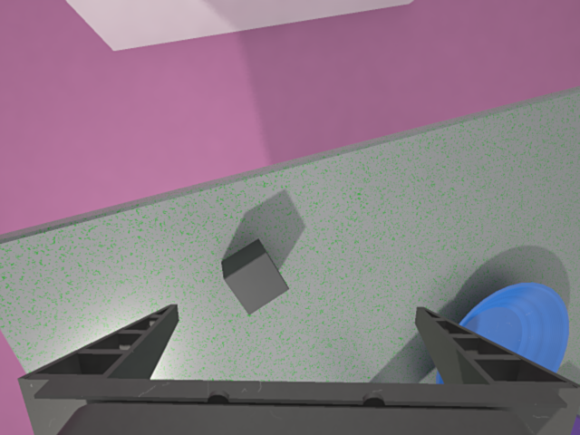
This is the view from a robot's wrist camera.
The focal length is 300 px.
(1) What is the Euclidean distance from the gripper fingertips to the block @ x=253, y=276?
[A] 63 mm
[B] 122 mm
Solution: [A]
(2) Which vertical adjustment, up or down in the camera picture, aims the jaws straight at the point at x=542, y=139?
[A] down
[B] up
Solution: [B]
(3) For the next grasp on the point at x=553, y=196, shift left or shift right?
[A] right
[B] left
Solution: [A]
